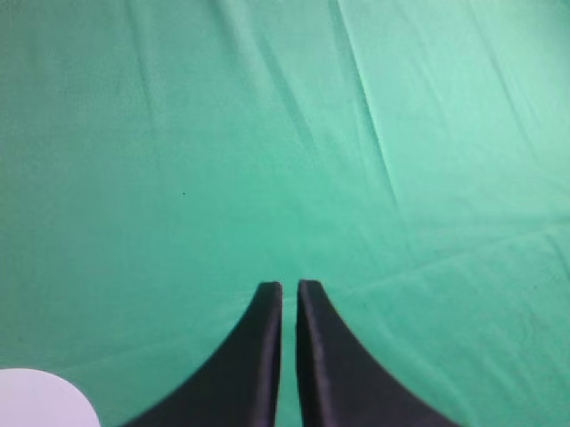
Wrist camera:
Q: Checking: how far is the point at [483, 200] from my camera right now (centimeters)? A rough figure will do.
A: 49 centimeters
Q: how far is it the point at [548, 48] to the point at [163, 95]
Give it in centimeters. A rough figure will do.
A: 55 centimeters
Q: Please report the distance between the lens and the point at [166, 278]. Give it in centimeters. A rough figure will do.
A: 34 centimeters
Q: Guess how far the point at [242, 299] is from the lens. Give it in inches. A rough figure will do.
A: 14 inches
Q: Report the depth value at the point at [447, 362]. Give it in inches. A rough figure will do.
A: 16 inches
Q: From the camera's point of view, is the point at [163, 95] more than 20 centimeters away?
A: Yes
